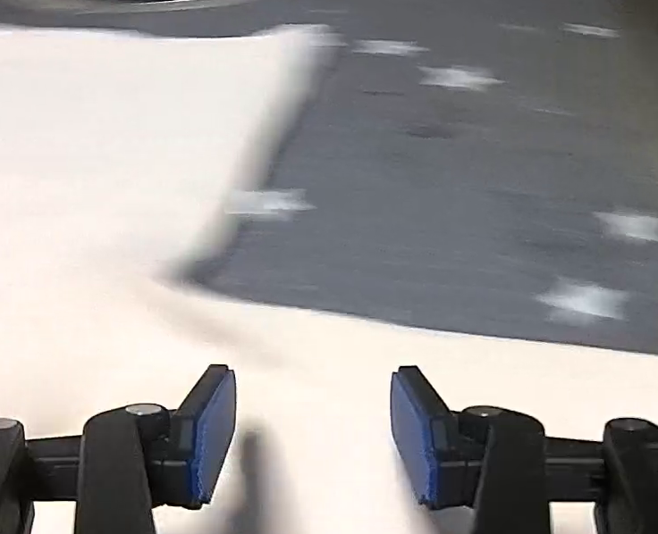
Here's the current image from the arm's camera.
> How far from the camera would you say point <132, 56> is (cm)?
Somewhere near 36.1 cm.
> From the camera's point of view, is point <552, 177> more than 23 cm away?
Yes
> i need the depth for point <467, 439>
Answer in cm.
I'd estimate 10.0 cm.
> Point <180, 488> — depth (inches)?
Point <180, 488> sits about 3.7 in away.
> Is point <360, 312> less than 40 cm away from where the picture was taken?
Yes
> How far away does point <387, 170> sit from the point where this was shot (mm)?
289 mm.
